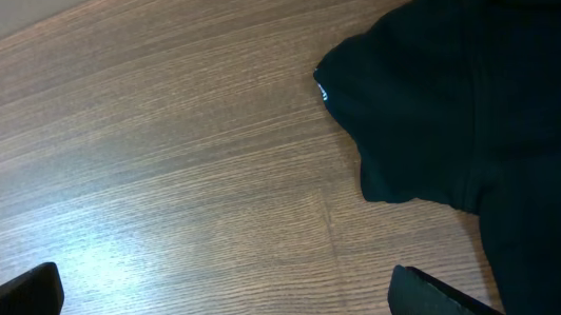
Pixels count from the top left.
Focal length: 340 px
1. fingertips to the fabric located at (445, 84) under 46 cm? Answer in JSON.
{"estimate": true}
